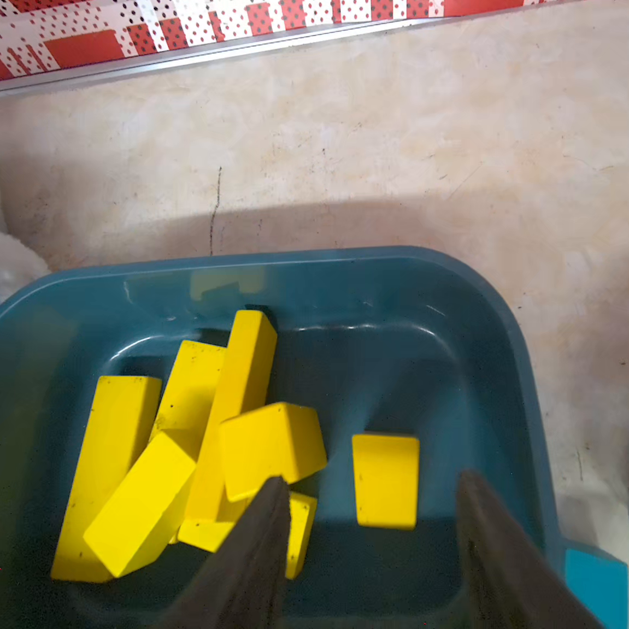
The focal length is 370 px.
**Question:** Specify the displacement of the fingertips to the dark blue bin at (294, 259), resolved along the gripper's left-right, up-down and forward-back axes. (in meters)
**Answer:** Left by 0.034 meters / up by 0.029 meters / forward by 0.089 meters.

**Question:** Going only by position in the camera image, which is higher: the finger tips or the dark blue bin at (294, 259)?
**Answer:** The dark blue bin at (294, 259).

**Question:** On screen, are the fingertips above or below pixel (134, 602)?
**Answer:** Above.

